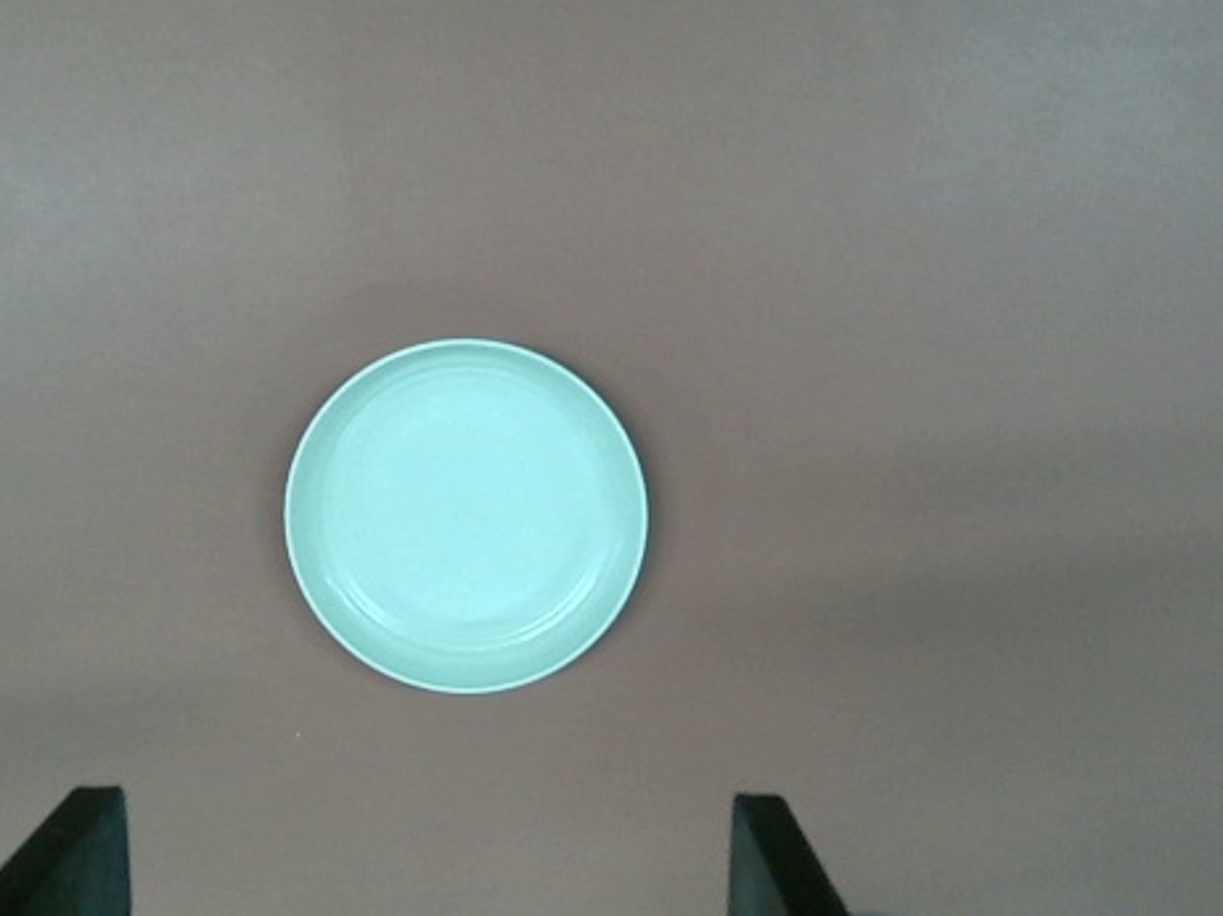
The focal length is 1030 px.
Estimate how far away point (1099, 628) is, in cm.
59.0
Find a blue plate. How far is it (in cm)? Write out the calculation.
Location: (467, 493)
Edge pixels: (287, 516), (647, 516)
Size in pixels = 647 - 287 = 360 px
True size: about 19.9 cm
Distance = focal length * true size / size in pixels = 1030 * 19.9 / 360 = 56.9 cm
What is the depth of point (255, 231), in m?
0.565
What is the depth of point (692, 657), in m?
0.598
